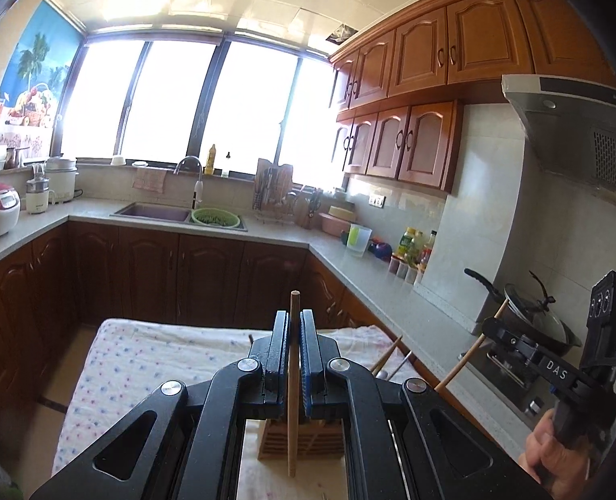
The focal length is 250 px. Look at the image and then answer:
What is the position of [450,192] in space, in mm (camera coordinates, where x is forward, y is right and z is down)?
(909, 605, -243)

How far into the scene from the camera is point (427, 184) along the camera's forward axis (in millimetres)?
971

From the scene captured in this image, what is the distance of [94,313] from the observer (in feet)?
3.495

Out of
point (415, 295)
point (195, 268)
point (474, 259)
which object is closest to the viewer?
point (474, 259)

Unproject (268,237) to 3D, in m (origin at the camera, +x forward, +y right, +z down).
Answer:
(1.353, -0.215, -0.071)

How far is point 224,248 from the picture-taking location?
4.127ft

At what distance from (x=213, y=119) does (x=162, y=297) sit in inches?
53.41

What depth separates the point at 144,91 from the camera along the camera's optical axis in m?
1.348

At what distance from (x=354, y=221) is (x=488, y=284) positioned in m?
1.262

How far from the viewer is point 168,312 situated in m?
1.248

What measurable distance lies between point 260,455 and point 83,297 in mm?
1470

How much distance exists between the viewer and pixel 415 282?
1.064 m

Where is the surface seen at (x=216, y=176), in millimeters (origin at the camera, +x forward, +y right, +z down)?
(1612, -634, -519)

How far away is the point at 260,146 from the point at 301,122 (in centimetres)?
40.8

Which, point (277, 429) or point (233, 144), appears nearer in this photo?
point (277, 429)

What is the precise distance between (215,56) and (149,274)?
172.2cm

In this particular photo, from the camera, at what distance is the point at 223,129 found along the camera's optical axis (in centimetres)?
169.1

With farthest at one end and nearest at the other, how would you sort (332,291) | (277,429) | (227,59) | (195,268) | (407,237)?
(227,59), (407,237), (195,268), (332,291), (277,429)

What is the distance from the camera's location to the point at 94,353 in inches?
13.18

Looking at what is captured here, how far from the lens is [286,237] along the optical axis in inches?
55.95

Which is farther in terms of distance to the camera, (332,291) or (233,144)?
(233,144)

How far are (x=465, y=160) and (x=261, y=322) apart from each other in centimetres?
140.7

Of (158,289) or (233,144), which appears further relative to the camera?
(233,144)
